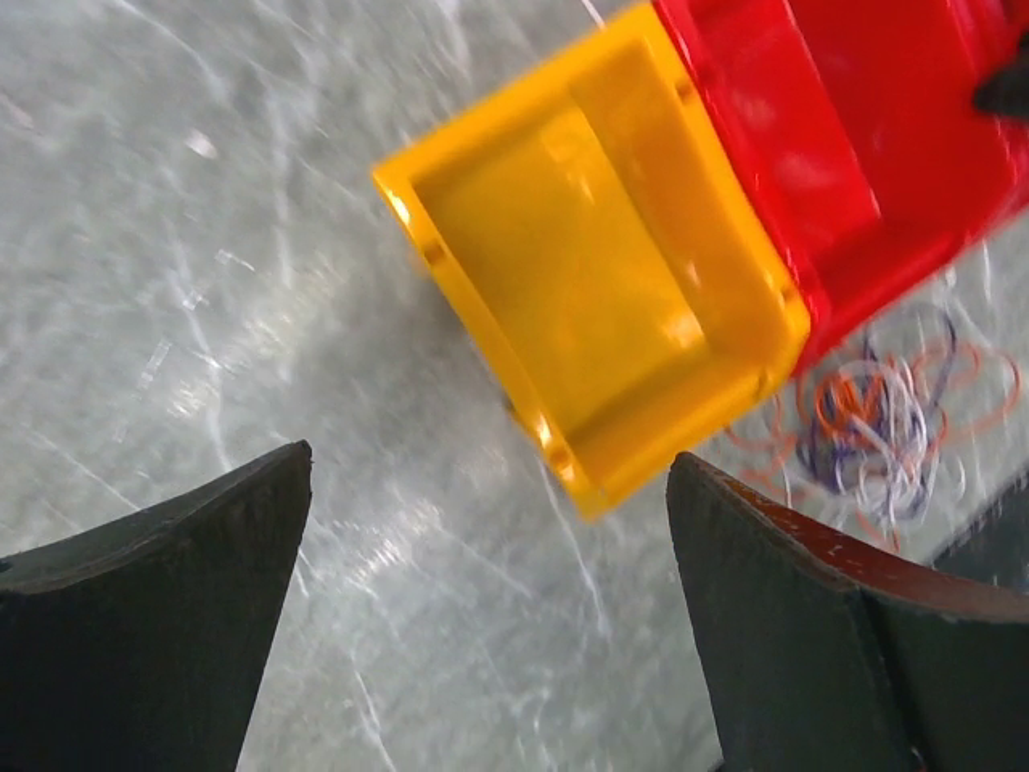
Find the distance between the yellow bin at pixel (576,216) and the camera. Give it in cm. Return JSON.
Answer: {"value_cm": 30.6}
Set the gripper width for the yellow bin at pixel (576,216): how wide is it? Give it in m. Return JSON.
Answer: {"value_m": 0.122}
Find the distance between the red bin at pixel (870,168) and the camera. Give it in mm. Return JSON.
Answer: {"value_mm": 333}
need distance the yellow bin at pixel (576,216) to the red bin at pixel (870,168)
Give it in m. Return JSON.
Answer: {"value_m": 0.166}
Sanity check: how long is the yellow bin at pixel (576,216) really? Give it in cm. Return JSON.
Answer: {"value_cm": 17.4}
